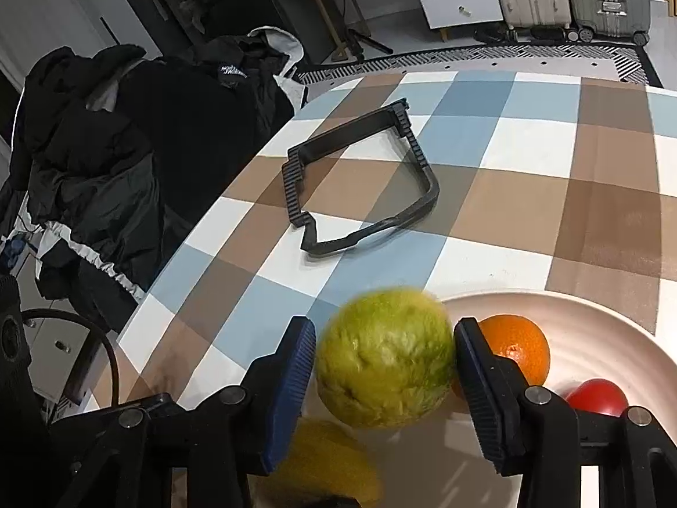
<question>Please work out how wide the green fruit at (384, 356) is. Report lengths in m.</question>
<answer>About 0.042 m</answer>
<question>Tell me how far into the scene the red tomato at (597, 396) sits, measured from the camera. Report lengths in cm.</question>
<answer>About 10.6 cm</answer>
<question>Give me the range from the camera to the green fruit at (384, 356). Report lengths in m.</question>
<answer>About 0.094 m</answer>
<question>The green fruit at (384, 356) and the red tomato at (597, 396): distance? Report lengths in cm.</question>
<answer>About 8.4 cm</answer>
